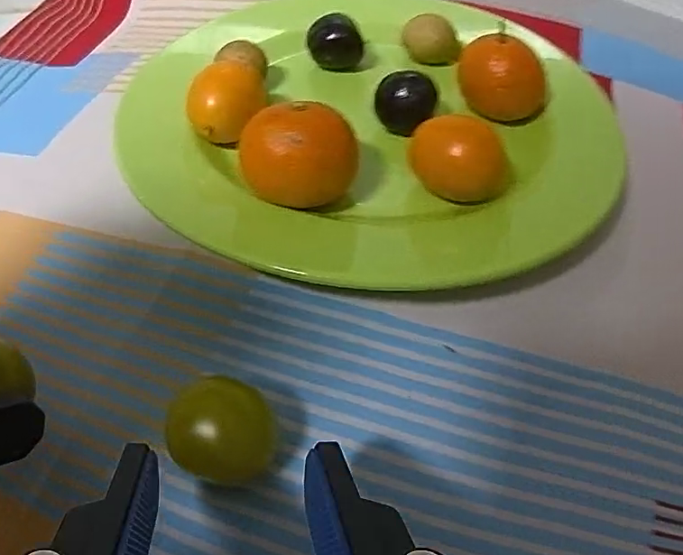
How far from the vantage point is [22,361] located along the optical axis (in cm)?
12.3

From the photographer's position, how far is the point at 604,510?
0.441 feet

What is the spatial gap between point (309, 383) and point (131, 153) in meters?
0.115

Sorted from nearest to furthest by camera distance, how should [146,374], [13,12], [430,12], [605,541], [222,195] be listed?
[605,541] → [146,374] → [222,195] → [430,12] → [13,12]

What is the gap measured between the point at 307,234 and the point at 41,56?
0.255m

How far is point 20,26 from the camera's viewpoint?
0.321 m

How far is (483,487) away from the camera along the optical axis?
140mm

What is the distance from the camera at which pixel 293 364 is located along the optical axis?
16.4 cm

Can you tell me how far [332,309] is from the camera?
0.581ft

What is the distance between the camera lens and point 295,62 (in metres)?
0.267

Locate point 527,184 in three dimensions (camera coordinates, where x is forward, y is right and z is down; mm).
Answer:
(200, 71, -35)

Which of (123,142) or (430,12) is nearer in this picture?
(123,142)

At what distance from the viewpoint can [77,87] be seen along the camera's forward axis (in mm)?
275

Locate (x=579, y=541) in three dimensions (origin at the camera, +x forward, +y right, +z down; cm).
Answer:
(12.9, 6.8, 6.8)

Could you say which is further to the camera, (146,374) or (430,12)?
(430,12)

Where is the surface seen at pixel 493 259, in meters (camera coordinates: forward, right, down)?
(0.169, 0.048, -0.006)

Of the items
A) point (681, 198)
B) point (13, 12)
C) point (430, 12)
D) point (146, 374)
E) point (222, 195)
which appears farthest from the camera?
point (13, 12)

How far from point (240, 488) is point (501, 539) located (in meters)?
0.071

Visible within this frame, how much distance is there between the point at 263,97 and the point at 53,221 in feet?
0.328

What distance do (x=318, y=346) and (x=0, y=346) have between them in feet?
0.302

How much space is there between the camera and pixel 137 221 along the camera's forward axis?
0.203 meters

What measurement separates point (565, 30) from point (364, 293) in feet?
0.723

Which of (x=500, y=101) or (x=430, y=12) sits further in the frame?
(x=430, y=12)
